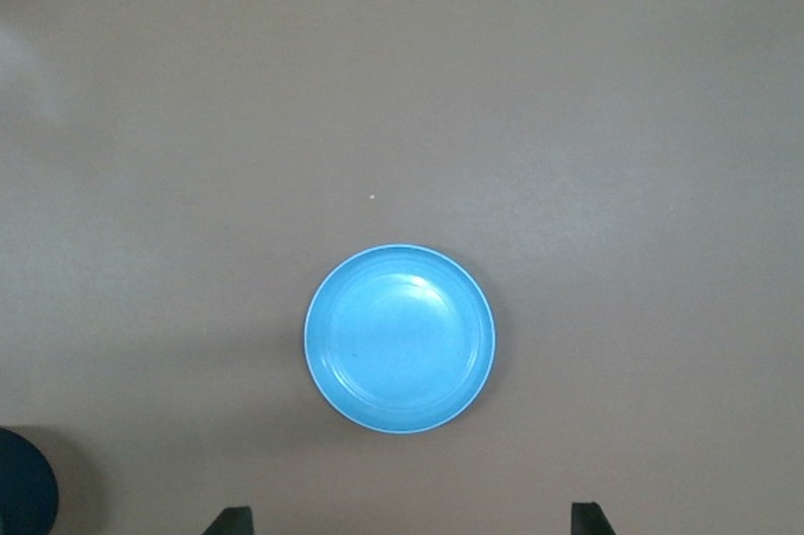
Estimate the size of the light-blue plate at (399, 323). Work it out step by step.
Real span ≈ 19.6 cm
Opposite edges: (305, 339), (494, 339)
Apparent span = 494 - 305 = 189 px
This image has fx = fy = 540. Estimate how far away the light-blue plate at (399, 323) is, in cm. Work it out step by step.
Depth = focal length × real span / apparent span = 540 × 19.6 / 189 = 56.0 cm
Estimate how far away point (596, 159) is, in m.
0.56
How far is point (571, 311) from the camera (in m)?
0.57
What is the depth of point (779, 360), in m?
0.58
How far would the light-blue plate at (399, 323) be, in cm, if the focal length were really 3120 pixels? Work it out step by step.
Depth = focal length × real span / apparent span = 3120 × 19.6 / 189 = 323.6 cm
